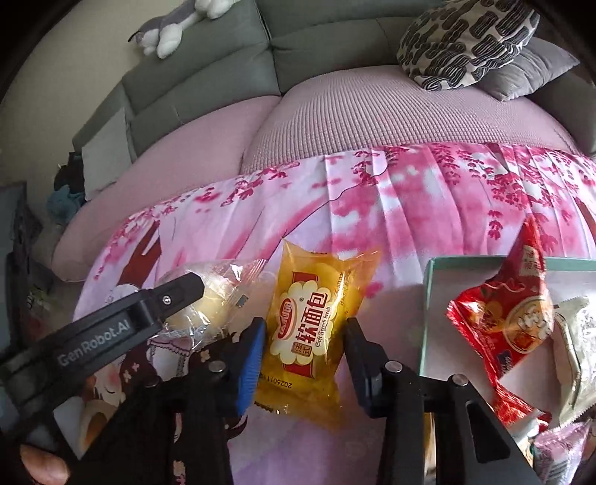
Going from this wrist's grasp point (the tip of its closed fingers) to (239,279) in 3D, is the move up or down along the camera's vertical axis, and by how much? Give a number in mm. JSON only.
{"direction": "up", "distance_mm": 24}

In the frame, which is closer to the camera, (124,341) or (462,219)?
(124,341)

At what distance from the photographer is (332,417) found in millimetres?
113

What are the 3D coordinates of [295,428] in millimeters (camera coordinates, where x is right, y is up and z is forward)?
(-4, -101, 114)

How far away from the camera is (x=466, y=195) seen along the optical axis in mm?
163

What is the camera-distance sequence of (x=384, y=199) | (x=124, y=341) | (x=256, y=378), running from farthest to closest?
(x=384, y=199), (x=256, y=378), (x=124, y=341)

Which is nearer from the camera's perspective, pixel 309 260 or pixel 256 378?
pixel 256 378

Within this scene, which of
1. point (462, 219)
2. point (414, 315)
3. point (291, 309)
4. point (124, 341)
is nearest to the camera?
point (124, 341)

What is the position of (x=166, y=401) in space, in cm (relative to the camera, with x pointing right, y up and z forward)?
(-4.8, -4.9, 6.0)

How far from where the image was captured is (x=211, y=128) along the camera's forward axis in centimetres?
52.5

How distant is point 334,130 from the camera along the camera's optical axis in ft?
0.941

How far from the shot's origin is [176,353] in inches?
6.63

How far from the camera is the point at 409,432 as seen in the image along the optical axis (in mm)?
45

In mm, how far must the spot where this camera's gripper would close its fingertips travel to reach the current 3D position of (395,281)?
69

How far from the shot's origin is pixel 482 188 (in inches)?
6.38

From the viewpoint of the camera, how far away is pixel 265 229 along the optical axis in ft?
0.692

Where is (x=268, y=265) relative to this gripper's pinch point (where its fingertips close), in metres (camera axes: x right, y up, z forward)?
(-0.029, 0.034, 0.058)

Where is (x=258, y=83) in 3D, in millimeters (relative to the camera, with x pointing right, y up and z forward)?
(-156, 645, 623)

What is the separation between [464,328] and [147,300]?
5.37 inches

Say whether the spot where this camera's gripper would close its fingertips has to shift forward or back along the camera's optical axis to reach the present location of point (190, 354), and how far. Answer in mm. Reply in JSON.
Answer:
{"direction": "forward", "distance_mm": 34}

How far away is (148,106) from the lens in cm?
69.1

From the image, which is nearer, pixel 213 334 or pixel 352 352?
pixel 352 352

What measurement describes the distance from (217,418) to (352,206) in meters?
0.184

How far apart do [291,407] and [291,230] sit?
142 millimetres

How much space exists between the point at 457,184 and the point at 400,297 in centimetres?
13.3

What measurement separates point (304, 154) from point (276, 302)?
23.8 centimetres

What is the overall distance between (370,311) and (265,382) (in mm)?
79
